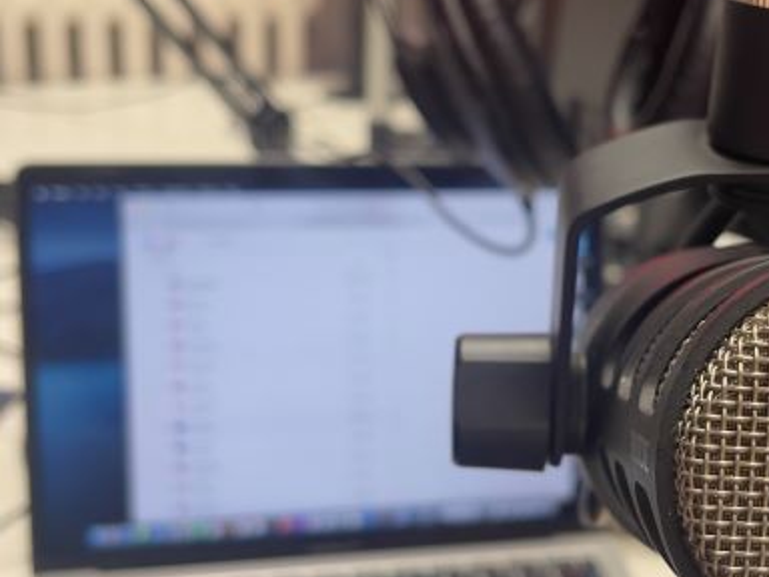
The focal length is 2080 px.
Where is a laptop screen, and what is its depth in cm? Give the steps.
Location: (265, 361)
Endpoints: (29, 373), (545, 325)
Size in the image = sqrt((545 - 29)**2 + (373 - 325)**2) = 518 px
True size ~ 26.8 cm
Distance from the camera = focal length * true size / size in the image = 2080 * 26.8 / 518 = 107.6 cm
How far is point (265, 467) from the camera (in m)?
1.087
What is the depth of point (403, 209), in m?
1.087
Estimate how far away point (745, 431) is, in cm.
51.8
